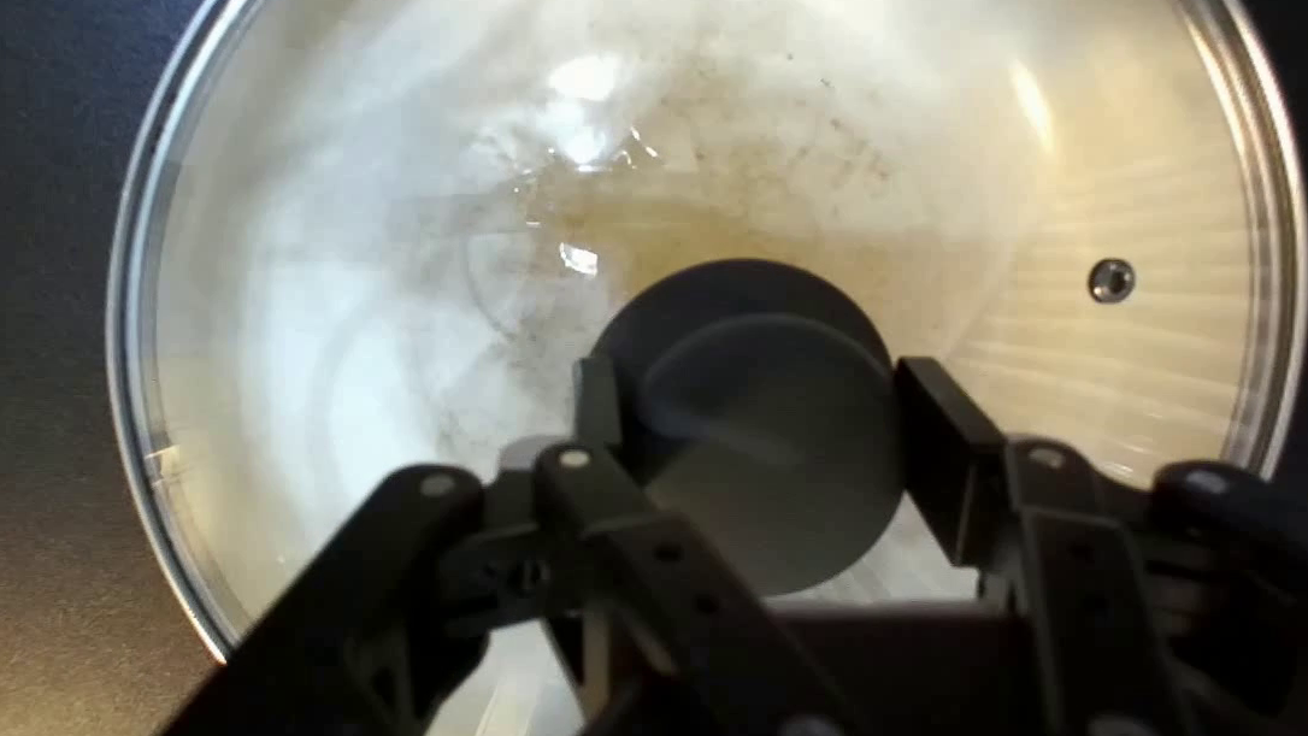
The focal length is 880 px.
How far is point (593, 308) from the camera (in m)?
0.265
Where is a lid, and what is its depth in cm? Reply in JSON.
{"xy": [522, 101], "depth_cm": 25.1}
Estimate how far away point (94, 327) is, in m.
0.266
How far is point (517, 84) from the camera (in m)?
0.250
